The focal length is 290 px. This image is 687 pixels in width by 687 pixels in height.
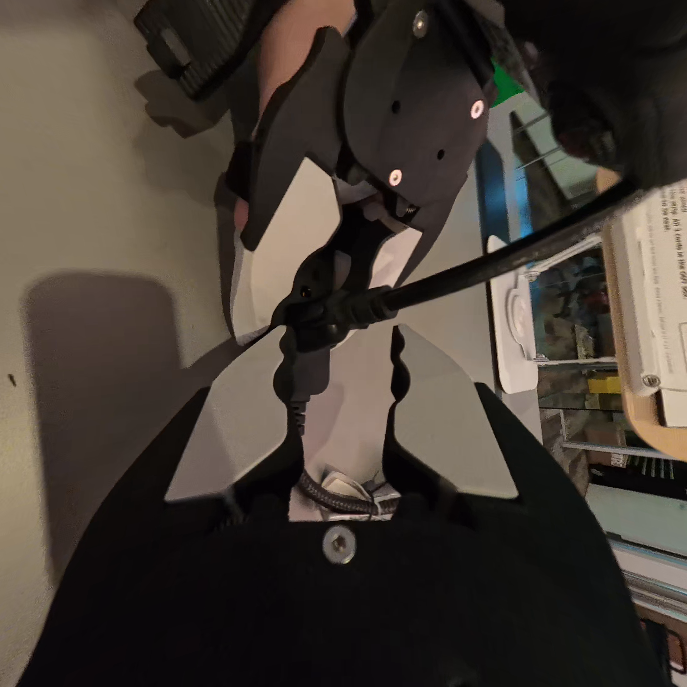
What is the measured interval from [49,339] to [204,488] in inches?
3.85

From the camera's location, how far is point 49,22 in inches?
4.64

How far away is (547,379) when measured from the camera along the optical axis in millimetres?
3106

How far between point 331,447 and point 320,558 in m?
0.145

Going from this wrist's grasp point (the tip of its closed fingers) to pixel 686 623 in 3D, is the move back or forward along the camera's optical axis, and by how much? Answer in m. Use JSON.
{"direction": "forward", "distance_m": 1.635}

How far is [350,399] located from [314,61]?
173 millimetres

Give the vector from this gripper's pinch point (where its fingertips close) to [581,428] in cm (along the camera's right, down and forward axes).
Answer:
(319.4, 114.9, 371.3)

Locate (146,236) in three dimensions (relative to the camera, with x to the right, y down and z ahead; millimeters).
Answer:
(-91, -49, 133)

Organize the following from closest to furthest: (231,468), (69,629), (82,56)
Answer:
(69,629)
(231,468)
(82,56)

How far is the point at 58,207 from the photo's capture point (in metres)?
0.114

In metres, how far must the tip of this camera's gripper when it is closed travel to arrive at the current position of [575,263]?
5.084

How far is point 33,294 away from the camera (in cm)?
10.7

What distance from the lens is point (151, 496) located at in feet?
0.202

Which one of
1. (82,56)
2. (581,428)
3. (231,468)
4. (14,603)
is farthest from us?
(581,428)

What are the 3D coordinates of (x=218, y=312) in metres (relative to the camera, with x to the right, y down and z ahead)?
(-0.066, -0.016, 0.151)

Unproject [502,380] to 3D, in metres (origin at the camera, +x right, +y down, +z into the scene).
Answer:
(0.209, 0.048, 0.380)

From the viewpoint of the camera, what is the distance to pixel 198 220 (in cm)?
14.9

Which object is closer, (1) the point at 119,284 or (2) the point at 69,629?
(2) the point at 69,629

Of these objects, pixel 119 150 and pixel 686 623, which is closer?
pixel 119 150

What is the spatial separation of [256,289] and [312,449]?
0.107 m

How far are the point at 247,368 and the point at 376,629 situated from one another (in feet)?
0.252

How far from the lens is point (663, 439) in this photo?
0.903 feet

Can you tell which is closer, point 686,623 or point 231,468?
point 231,468

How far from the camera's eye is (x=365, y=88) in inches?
3.69

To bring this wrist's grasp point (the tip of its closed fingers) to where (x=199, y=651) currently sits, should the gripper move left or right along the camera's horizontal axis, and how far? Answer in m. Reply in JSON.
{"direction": "left", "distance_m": 0.018}

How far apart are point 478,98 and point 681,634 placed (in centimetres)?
312.7

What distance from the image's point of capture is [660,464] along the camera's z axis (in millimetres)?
3544
